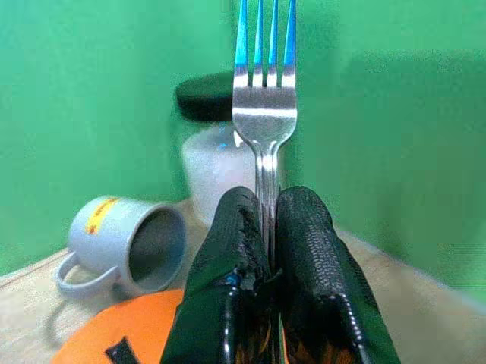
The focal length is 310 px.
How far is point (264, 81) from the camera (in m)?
0.115
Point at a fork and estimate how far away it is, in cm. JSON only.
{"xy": [263, 113], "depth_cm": 10.9}
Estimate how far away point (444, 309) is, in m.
0.242
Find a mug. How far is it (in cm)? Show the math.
Pixel: (129, 240)
Endpoints: (68, 247), (184, 247)
Apparent span = 184 - 68 = 116 px
Real span: about 10.7 cm
Distance from the camera = focal length * real span / apparent span = 310 * 10.7 / 116 = 28.6 cm
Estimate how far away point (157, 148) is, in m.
0.363
